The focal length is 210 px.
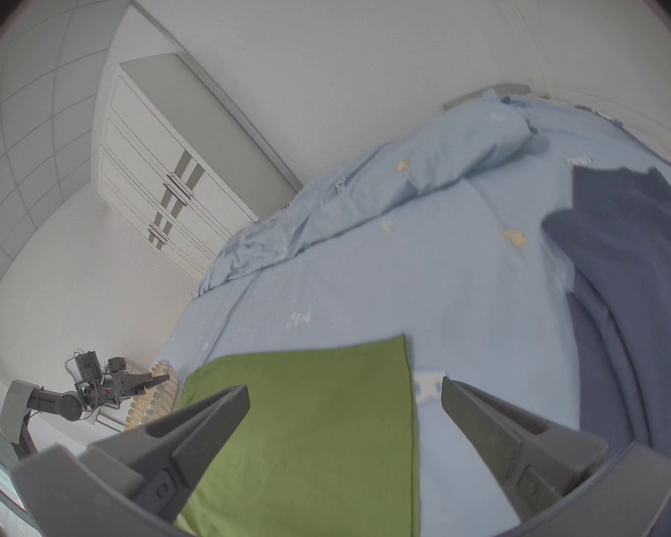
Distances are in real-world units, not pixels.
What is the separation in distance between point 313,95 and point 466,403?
5.095 feet

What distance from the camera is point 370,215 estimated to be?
0.43 metres

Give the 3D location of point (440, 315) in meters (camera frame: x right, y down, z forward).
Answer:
(0.109, 0.047, 0.198)

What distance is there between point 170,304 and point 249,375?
9.402 ft

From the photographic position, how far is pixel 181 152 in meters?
1.00

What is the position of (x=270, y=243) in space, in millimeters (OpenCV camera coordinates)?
(-200, -77, 629)

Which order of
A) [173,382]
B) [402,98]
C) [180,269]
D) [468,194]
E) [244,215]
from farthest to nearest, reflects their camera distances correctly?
[180,269] > [244,215] > [402,98] > [173,382] > [468,194]

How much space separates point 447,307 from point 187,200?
1679 millimetres

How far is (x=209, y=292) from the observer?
37.26 inches

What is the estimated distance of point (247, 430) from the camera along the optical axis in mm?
217

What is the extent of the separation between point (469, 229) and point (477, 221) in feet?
0.06

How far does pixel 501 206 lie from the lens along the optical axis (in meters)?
0.24

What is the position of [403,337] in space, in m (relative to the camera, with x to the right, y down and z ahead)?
(0.071, 0.071, 0.204)

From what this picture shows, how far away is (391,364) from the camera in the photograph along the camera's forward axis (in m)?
0.19

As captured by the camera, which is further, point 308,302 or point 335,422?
point 308,302

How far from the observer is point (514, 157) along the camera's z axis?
0.28 m

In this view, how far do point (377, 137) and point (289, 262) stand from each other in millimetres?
1120

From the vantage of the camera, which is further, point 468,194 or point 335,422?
point 468,194

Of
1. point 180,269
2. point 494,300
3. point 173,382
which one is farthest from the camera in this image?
point 180,269

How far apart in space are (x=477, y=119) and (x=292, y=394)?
0.59 metres

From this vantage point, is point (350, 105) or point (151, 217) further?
point (151, 217)

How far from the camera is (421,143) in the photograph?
394mm

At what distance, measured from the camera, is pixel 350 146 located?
1291 mm
